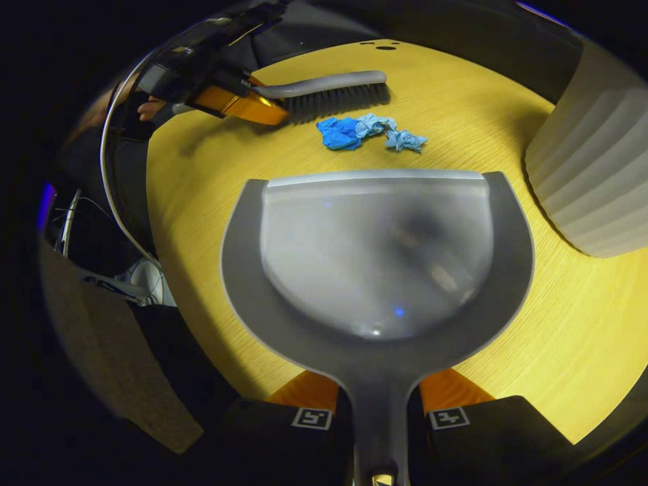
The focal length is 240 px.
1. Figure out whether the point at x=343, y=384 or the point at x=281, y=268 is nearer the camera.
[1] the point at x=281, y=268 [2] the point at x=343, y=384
[2]
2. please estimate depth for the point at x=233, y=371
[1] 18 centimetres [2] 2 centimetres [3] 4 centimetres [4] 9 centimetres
[1]
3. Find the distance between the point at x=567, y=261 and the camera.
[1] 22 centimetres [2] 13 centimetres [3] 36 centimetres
[2]
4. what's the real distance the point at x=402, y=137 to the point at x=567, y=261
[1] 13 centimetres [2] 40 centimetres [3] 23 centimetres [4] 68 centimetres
[3]
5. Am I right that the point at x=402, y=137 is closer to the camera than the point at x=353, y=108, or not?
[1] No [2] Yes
[2]
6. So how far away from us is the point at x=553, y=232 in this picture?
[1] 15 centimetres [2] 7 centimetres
[1]
